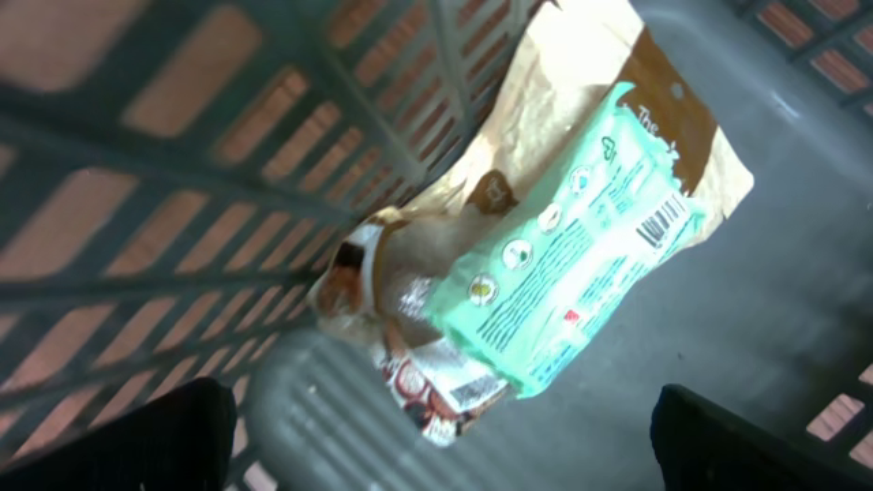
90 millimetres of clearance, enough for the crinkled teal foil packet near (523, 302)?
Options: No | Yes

Yes

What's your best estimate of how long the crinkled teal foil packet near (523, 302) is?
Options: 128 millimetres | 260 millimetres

128 millimetres

